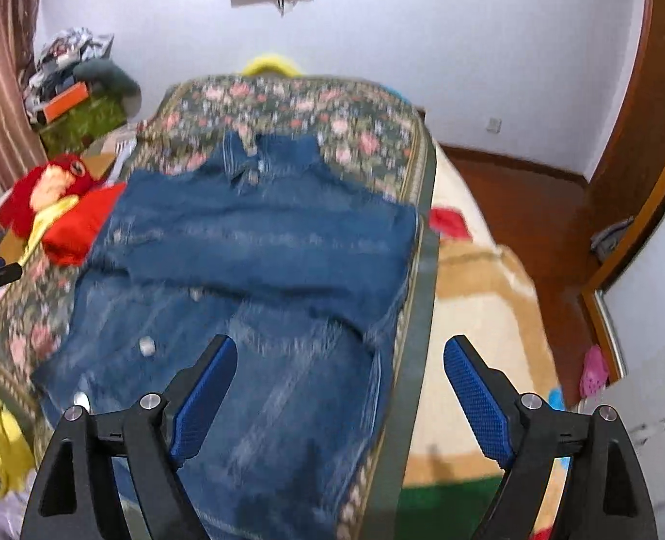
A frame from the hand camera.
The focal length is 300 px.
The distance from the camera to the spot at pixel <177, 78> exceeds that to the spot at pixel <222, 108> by 24 inches.
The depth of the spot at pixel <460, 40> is 40 inches.
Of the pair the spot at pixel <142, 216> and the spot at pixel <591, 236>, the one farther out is the spot at pixel <591, 236>.
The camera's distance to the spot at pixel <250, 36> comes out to 43 inches.
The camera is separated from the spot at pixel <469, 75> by 46 inches.
